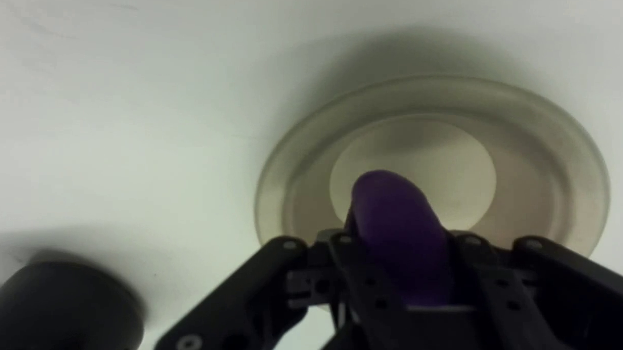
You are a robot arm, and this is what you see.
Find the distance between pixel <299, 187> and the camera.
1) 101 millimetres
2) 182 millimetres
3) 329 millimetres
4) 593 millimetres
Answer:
2
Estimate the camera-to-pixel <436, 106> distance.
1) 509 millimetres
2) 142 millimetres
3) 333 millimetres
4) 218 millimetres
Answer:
2
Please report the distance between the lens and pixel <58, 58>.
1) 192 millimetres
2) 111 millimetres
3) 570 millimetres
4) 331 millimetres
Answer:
1
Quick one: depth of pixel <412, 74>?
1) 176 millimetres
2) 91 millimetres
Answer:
1
